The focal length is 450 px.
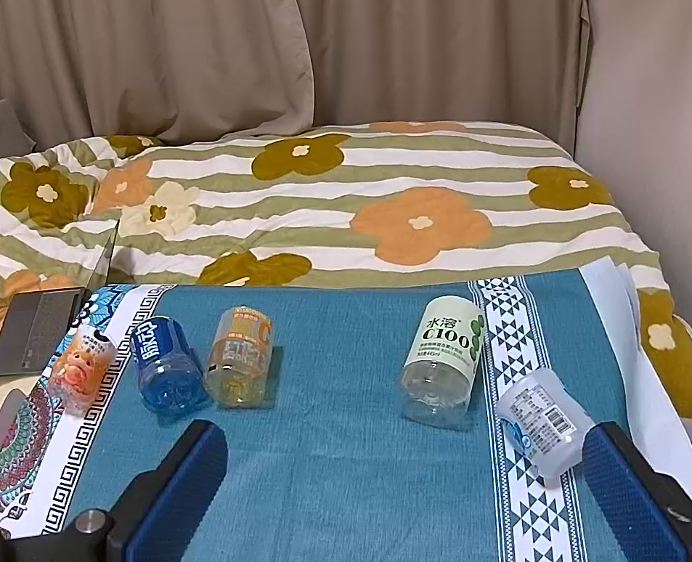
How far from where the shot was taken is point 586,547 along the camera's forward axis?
263mm

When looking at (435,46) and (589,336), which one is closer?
(589,336)

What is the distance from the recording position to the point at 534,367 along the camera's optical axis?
1.340ft

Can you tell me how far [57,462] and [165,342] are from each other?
189mm

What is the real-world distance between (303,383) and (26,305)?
0.848 meters

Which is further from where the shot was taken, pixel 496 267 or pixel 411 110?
pixel 411 110

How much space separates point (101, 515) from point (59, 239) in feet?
4.125

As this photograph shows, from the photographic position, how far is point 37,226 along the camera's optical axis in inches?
41.84

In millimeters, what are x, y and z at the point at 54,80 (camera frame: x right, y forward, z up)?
(-1123, 1299, 756)

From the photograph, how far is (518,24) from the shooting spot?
123.9cm

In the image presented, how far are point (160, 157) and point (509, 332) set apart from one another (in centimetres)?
125.4

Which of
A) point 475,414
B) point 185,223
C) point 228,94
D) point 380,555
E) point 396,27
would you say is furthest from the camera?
point 228,94

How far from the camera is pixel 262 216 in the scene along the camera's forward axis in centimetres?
103.1

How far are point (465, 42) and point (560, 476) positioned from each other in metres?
1.395

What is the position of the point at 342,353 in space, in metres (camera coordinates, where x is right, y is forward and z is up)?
(-0.004, 0.453, -0.074)

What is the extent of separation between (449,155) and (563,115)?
0.546 m

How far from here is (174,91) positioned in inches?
56.59

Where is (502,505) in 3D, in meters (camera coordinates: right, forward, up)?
(0.121, 0.307, -0.179)

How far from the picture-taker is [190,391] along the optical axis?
404mm

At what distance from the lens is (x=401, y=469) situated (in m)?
0.347

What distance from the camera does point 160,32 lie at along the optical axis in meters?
1.265

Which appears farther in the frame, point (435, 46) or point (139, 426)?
point (435, 46)

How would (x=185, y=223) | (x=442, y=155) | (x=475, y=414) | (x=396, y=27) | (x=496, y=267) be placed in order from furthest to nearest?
(x=396, y=27), (x=442, y=155), (x=185, y=223), (x=496, y=267), (x=475, y=414)
